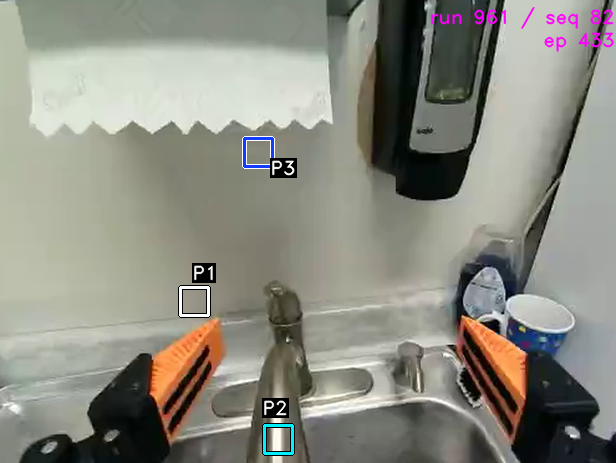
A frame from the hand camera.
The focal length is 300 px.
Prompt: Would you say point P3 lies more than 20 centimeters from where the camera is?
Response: yes

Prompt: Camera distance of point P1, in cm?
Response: about 51.7 centimeters

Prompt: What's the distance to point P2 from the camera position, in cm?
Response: about 22.8 centimeters

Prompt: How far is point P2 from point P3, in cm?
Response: about 34.7 centimeters

